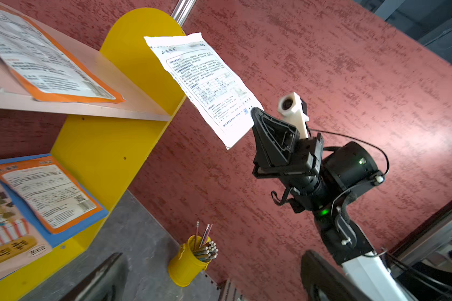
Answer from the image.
Question: Compute the lateral displacement of the orange-edged bag at column 59, row 201 from the center of the fingertips. Report lengths in cm. Format: JSON Use signs: + is left.
Answer: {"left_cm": 30.9}

Question: Is the orange-edged bag at column 59, row 201 still farther away than 10 centimeters along the line the tool tip is pointing? Format: JSON
Answer: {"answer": true}

